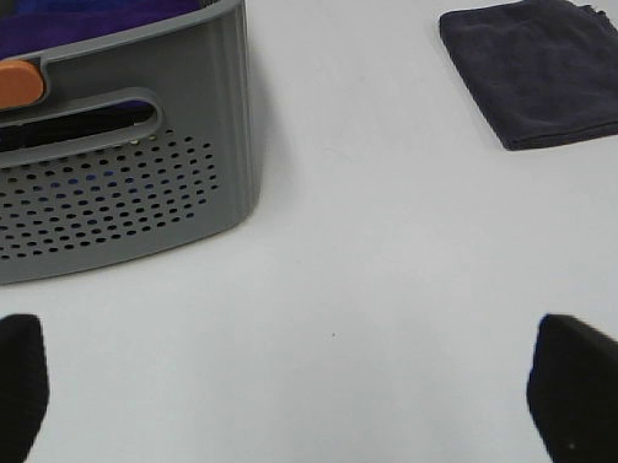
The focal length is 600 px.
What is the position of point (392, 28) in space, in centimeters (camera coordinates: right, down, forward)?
(7.8, -18.9, 55.9)

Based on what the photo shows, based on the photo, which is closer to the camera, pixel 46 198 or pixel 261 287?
pixel 46 198

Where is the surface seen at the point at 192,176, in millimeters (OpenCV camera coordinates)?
(-69, -33, 357)

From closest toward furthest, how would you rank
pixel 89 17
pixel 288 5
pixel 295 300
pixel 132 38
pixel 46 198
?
pixel 132 38, pixel 46 198, pixel 295 300, pixel 89 17, pixel 288 5

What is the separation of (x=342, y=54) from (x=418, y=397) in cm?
31.4

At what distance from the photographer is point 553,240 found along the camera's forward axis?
16.19 inches

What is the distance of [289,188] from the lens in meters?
0.443

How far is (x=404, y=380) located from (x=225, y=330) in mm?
111

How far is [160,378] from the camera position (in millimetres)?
359

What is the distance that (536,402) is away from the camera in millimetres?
124

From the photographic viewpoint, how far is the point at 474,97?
1.630ft

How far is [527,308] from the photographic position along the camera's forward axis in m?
0.381

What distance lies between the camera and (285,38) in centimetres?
55.1

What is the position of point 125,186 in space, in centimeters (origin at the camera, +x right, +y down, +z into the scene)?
(-10.5, -2.6, 34.4)

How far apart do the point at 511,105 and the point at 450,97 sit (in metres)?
0.049

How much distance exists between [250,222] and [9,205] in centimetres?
15.4

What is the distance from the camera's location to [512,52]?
20.32 inches

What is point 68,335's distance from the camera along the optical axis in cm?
37.6

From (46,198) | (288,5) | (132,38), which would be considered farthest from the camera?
(288,5)

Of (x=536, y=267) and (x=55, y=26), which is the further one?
(x=55, y=26)

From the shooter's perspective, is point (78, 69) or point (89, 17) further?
point (89, 17)

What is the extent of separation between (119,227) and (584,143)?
1.128ft

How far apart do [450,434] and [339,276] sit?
114 mm
